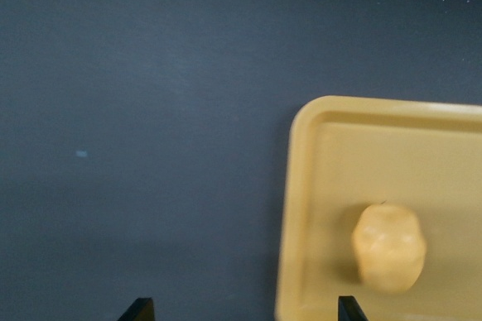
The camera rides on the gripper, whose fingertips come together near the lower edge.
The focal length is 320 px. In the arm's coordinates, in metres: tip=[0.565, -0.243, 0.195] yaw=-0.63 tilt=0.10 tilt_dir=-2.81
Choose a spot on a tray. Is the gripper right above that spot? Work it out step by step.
Tray: pixel (451, 162)
Where the gripper would land: (268, 222)
Error right in the image ~ 0.195 m
Error up in the image ~ 0.064 m
Image right, in the arm's axes = (cos(yaw), sin(yaw)) = (cos(-0.63), sin(-0.63)) = (0.808, -0.589)
Image up, in the arm's axes = (-sin(yaw), cos(yaw)) = (0.589, 0.808)
Move = error right * image right + error up * image up = 0.195 * (0.808, -0.589) + 0.064 * (0.589, 0.808) = (0.195, -0.063) m
Target = tip + move = (0.565, -0.243) + (0.195, -0.063) = (0.760, -0.306) m
Length of the move = sqrt(0.195**2 + (-0.063)**2) = 0.205 m
Lined up (within 0.02 m)? 0.205 >= 0.02, so no
